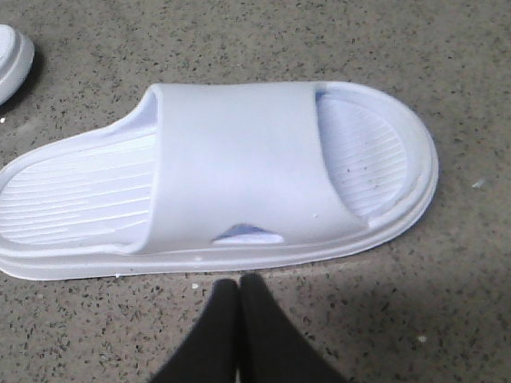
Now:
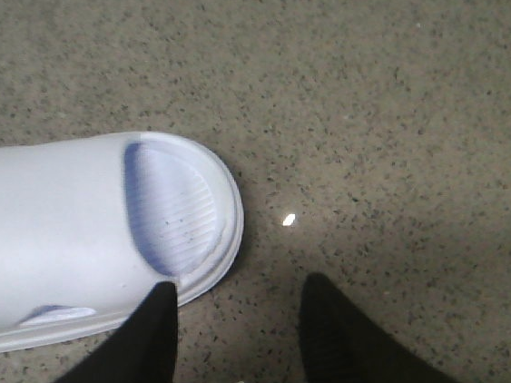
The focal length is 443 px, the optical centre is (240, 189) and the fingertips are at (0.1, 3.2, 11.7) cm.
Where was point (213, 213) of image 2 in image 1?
[403, 162]
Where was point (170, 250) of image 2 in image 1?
[353, 196]
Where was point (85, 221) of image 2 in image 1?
[284, 153]
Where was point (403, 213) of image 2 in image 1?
out of view
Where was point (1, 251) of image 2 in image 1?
[210, 169]
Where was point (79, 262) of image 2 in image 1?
[277, 188]
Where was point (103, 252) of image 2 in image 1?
[300, 182]
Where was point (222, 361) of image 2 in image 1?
[402, 313]
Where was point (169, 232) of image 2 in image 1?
[351, 179]
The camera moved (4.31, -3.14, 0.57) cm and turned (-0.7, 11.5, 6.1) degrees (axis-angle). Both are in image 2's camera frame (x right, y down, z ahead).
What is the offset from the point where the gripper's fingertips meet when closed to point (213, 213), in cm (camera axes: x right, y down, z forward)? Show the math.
Match in image 1: (403, 162)
Lens distortion: small
With the camera's turn undone = (403, 162) rotated by (0.7, -11.5, -6.1) degrees = (304, 146)
Disparity in x = 304 - 213 = 91 px
Pixels from centre = 304 - 240 = 64 px
Depth = (focal length * move right - pixels from centre * move ahead) / disparity = (443 * 4.31 - 64 * 0.57) / 91 = (1909.33 - 36.48) / 91 = 1872.85 / 91 = 20.6 cm
Right of the camera = (x - centre x) * depth / focal length = (213 - 240) * 20.6 / 443 = -1.3 cm
Down from the camera = (y - centre y) * depth / focal length = (213 - 189) * 20.6 / 443 = 1.1 cm
Offset = (right, down, depth) - fingertips = (-1.3, 1.1, 20.6) - (0.1, 3.2, 11.7) = (-1.4, -2.1, 8.9) cm
If I closed now, would that point be between the fingertips? no
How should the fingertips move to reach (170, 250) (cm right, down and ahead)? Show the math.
Match in image 1: (353, 196)
Lens distortion: small
With the camera's turn undone = (353, 196) rotated by (0.7, -11.5, -6.1) degrees = (262, 183)
Disparity in x = 262 - 170 = 92 px
Pixels from centre = 262 - 240 = 22 px
Depth = (focal length * move right - pixels from centre * move ahead) / disparity = (443 * 4.31 - 22 * 0.57) / 92 = (1909.33 - 12.54) / 92 = 1896.79 / 92 = 20.6 cm
Right of the camera = (x - centre x) * depth / focal length = (170 - 240) * 20.6 / 443 = -3.3 cm
Down from the camera = (y - centre y) * depth / focal length = (250 - 189) * 20.6 / 443 = 2.8 cm
Offset = (right, down, depth) - fingertips = (-3.3, 2.8, 20.6) - (0.1, 3.2, 11.7) = (-3.4, -0.4, 8.9) cm
If I closed now, would that point be between the fingertips? no
